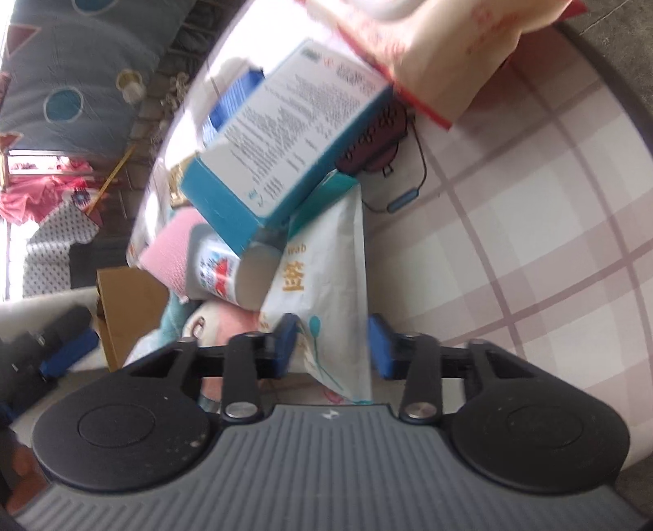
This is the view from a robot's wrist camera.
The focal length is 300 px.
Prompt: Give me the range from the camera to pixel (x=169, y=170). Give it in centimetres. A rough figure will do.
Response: About 31 cm

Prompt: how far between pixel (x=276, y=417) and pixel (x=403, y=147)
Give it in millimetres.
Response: About 148 mm

